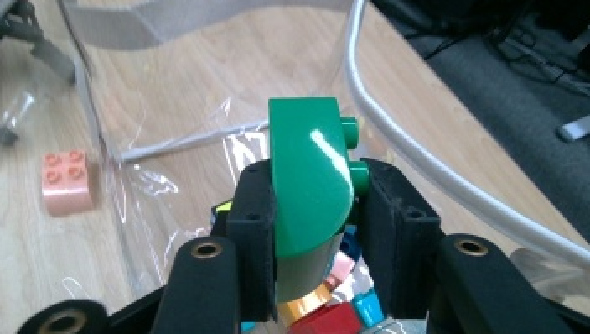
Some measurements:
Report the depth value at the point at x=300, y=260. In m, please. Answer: 0.082 m
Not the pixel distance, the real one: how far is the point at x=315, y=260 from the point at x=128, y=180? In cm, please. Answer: 26.9 cm
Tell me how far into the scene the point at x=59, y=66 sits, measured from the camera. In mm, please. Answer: 338 mm
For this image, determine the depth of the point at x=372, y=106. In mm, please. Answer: 138 mm
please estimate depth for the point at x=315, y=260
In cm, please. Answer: 8.6 cm
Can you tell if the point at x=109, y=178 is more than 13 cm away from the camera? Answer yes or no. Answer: yes
